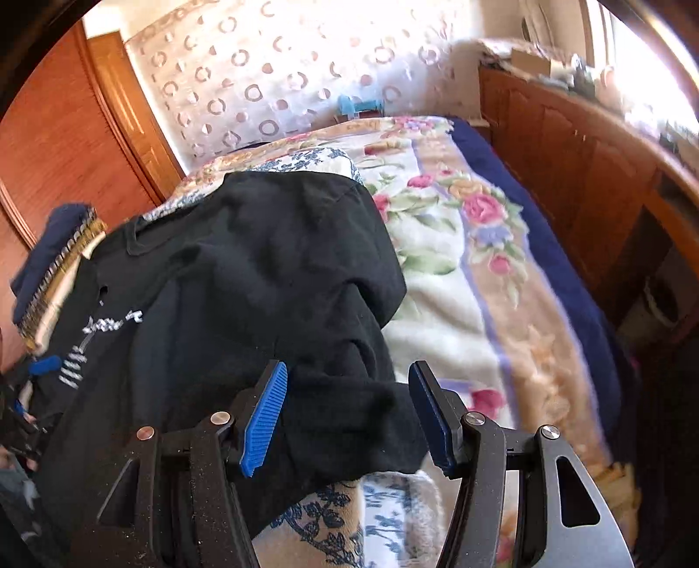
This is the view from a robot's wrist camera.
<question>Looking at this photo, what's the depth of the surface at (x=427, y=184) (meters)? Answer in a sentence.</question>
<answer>Relative to the camera, the surface at (x=427, y=184) sits at a depth of 0.62 metres.</answer>
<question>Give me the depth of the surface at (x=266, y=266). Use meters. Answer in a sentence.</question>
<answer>By my estimate, the surface at (x=266, y=266) is 0.19 metres from the camera.</answer>
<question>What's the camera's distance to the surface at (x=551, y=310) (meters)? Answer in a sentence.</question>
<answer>Measured from the camera, the surface at (x=551, y=310) is 0.35 metres away.</answer>
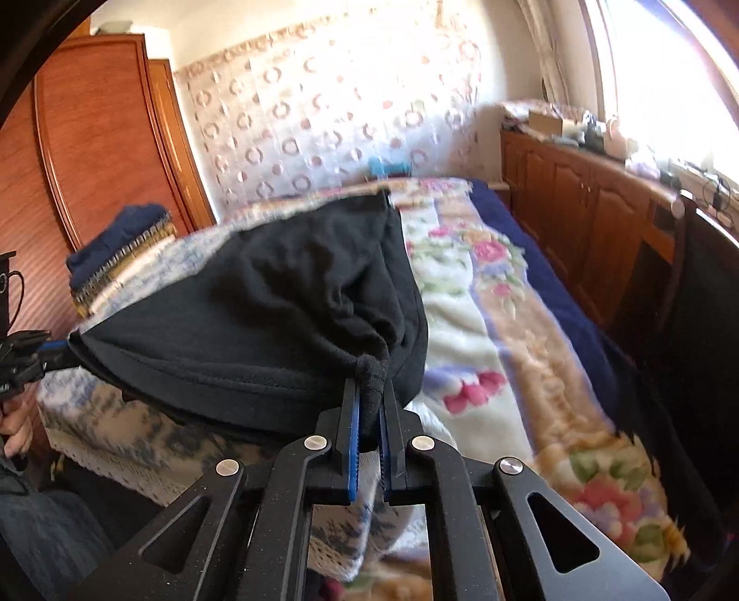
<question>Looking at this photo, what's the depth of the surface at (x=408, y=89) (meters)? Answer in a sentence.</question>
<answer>Relative to the camera, the surface at (x=408, y=89) sits at a depth of 1.35 metres.</answer>
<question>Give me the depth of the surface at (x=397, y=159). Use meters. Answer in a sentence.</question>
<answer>By my estimate, the surface at (x=397, y=159) is 1.67 metres from the camera.</answer>
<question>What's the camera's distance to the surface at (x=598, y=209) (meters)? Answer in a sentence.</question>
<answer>Measured from the camera, the surface at (x=598, y=209) is 0.76 metres away.</answer>
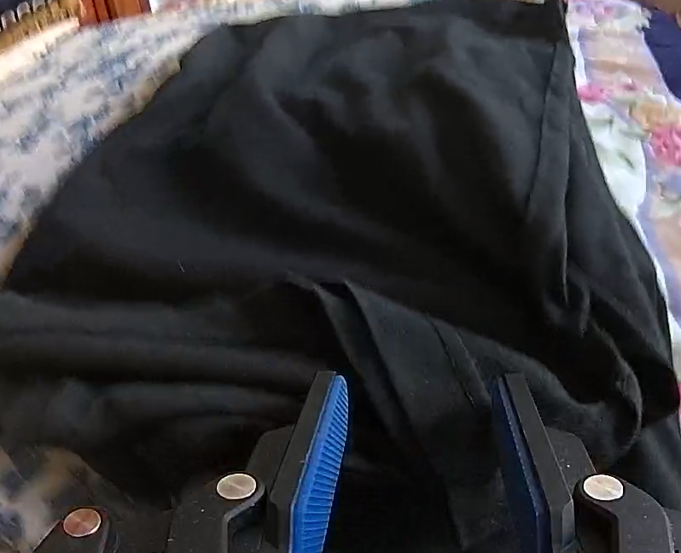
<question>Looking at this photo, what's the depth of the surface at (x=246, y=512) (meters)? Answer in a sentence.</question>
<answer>Relative to the camera, the surface at (x=246, y=512) sits at a depth of 0.08 metres.</answer>
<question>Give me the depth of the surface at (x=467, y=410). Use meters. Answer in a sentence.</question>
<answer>By my estimate, the surface at (x=467, y=410) is 0.12 metres from the camera.</answer>
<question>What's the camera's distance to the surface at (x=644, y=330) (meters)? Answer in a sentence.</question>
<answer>Measured from the camera, the surface at (x=644, y=330) is 0.13 metres away.</answer>
